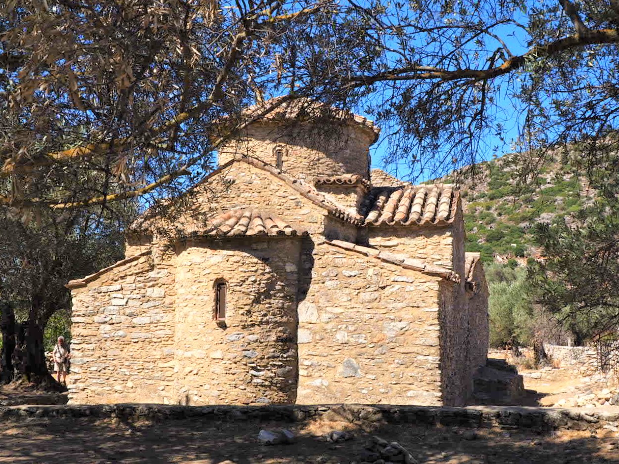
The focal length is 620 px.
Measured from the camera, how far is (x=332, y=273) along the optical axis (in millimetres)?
10359

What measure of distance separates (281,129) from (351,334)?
4.74m

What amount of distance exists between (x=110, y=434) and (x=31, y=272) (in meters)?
7.15

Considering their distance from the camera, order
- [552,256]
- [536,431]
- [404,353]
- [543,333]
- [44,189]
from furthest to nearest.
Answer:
[543,333] > [404,353] > [552,256] > [536,431] > [44,189]

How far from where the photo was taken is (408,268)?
9.88 m

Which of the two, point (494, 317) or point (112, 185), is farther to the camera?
point (494, 317)

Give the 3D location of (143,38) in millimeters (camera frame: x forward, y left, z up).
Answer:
(4070, 1093, 1276)

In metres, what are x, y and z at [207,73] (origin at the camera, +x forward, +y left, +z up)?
(4.72, 0.78, 1.21)

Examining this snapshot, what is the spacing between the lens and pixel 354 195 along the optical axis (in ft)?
41.1

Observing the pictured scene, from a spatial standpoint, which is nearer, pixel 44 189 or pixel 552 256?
pixel 44 189

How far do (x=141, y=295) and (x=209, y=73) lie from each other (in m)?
7.21

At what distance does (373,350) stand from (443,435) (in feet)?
13.9

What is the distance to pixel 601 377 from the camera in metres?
17.4

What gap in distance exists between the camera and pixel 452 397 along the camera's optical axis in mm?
10719

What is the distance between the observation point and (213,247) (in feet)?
33.6

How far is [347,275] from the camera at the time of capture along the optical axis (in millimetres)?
10258

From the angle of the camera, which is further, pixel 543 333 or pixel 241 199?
pixel 543 333

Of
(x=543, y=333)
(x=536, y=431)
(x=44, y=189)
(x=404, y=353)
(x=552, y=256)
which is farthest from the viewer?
(x=543, y=333)

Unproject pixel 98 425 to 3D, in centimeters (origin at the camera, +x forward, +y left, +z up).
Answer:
(638, 218, -199)

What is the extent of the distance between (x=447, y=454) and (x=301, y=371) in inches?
206

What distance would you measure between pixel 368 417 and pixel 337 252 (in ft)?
15.0

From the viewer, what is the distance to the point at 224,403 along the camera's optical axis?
9.91 meters

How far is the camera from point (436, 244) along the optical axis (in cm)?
1155
